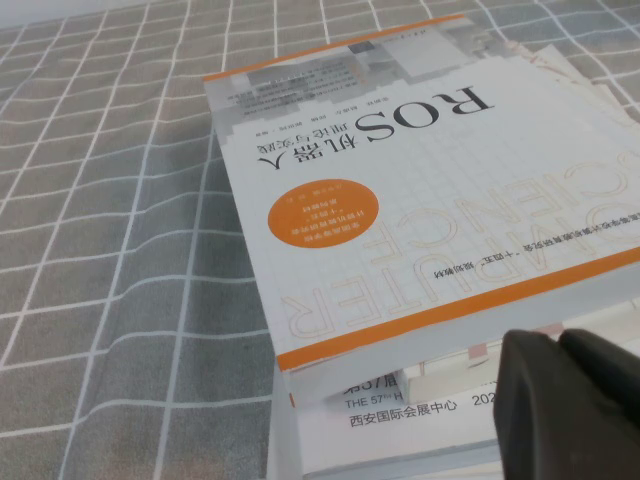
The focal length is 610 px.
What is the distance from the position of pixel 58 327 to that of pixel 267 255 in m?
0.15

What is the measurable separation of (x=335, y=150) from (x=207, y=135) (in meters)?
0.18

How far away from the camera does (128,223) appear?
389 millimetres

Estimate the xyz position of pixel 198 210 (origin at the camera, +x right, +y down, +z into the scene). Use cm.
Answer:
(-7.7, -2.2, 38.0)

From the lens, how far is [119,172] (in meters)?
0.44

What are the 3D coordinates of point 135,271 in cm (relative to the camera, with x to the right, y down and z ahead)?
(-10.7, 1.5, 35.0)

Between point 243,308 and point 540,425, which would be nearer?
point 540,425

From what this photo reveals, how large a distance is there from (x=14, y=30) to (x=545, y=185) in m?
0.71

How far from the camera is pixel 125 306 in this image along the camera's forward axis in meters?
0.33

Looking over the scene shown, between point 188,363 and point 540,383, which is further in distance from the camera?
point 188,363

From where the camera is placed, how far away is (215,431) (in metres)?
0.26

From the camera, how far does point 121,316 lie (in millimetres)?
323

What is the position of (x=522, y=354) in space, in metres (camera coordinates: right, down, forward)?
(0.034, 0.018, 0.104)

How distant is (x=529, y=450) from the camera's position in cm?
9.6

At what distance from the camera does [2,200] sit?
1.437ft

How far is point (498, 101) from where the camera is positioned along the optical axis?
1.018ft

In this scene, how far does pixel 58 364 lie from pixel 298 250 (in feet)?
0.50

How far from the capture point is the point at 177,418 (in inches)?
10.67

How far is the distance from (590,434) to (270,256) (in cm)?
18.0

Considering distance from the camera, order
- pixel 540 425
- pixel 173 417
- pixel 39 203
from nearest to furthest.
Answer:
pixel 540 425 < pixel 173 417 < pixel 39 203

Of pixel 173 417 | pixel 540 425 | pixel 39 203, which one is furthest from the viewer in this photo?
pixel 39 203

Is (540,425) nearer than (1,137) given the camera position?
Yes

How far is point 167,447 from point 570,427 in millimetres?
214
